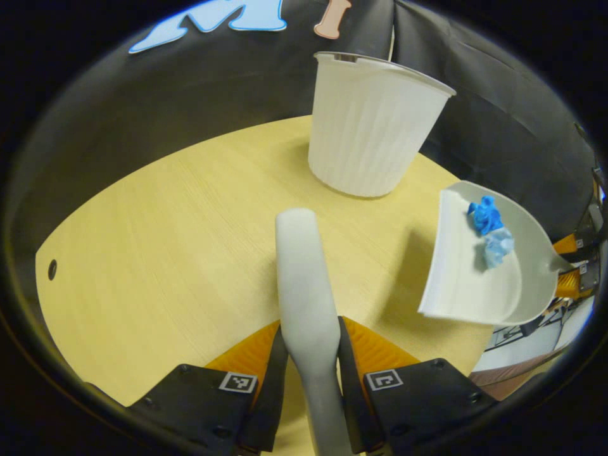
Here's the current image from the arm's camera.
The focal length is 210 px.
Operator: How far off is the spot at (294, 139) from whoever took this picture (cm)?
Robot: about 41.0 cm
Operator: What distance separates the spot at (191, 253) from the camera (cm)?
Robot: about 23.0 cm
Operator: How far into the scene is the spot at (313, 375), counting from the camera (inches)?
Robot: about 3.7 in
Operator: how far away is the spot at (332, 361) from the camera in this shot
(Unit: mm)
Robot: about 99 mm
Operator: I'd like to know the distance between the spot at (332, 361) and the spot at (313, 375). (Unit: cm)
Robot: about 1.6 cm
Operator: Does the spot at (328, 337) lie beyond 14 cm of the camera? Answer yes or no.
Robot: no
